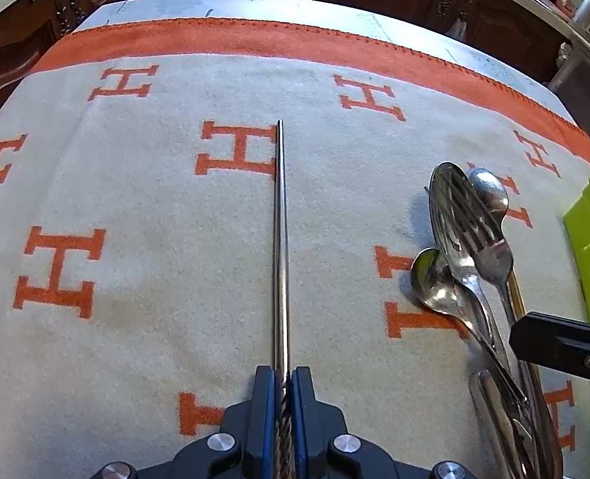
Q: From the camera's point of view, is the spot at x=414, y=403 or the spot at x=113, y=180 farther away? Reply in plain English.
A: My answer is the spot at x=113, y=180.
Q: Tell me the distance from the viewpoint to the spot at x=428, y=265. Reply in plain English.
A: 15.0 centimeters or so.
Q: What's the distance from my viewpoint to the spot at x=404, y=352? Reply in plain English.
A: 13.5 centimeters.
Q: distance camera the spot at x=455, y=445
Reply in plain English.
A: Approximately 11.7 centimeters.
Q: what is distance of the spot at x=536, y=391 to the camera
Reply in plain English.
A: Maybe 12.6 centimeters.
Q: What is the Euclidean distance between the spot at x=428, y=265 and the spot at x=113, y=180? Reply in plain English.
A: About 16.3 centimeters.
Q: If I'm looking through this camera, how far away is the spot at x=304, y=296? Reply in plain English.
A: Looks like 14.1 centimeters.
Q: I'm wondering how far the spot at x=455, y=445 is from the spot at x=414, y=403. Reply in plain English.
A: My estimate is 3.1 centimeters.
